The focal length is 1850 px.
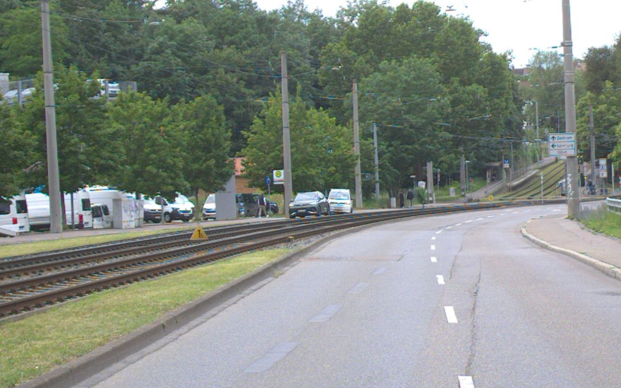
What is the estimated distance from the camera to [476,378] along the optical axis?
48.4 feet

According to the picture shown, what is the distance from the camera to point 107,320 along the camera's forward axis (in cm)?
2024

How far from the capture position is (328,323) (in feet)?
67.4

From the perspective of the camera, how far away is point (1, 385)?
13.2 meters

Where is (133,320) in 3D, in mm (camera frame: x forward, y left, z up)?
(20123, 1919, -1364)

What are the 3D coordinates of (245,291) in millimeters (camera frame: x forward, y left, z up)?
(25997, 918, -1355)

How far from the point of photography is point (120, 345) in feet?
55.6

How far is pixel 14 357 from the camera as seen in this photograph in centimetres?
1652

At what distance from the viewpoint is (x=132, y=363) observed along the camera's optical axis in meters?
16.1

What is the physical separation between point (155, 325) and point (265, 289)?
338 inches

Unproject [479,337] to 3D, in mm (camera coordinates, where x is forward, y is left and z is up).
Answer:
(18697, -1714, -1443)

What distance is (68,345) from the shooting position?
17.4 m

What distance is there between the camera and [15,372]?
1457 cm

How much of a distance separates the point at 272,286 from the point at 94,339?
36.0ft
